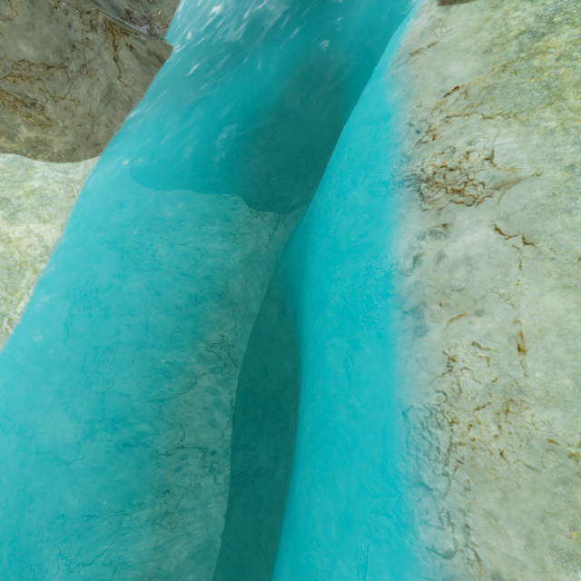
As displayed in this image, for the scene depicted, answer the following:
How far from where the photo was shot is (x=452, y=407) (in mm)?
3695

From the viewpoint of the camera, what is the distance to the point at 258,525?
993 cm

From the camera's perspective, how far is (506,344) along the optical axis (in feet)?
11.6

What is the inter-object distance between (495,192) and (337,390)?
404 cm

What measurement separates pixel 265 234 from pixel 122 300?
20.8 ft

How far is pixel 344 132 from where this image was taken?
7.82 m

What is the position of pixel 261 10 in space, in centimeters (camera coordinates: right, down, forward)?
(-151, -1478, 1533)

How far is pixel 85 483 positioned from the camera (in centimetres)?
969

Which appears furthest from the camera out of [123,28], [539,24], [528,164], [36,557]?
[123,28]

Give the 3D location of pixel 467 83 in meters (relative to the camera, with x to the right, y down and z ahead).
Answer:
(3.12, -3.65, 5.13)

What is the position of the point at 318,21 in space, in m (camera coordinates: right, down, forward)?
(1.45, -14.06, 15.17)

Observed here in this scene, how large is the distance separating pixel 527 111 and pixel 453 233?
7.13ft

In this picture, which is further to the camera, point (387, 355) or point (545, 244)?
point (387, 355)

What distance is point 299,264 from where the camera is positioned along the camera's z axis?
9641mm

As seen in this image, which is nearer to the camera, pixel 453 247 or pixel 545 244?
pixel 545 244

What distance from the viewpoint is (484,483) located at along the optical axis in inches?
129

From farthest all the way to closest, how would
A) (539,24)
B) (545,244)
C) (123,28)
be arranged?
(123,28), (539,24), (545,244)

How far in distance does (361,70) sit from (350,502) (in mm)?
14565

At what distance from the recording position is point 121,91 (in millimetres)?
12383

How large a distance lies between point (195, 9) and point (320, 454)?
20.6 metres

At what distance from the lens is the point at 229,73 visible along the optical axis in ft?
47.6

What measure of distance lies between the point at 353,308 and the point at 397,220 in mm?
1755

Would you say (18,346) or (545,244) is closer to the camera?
(545,244)
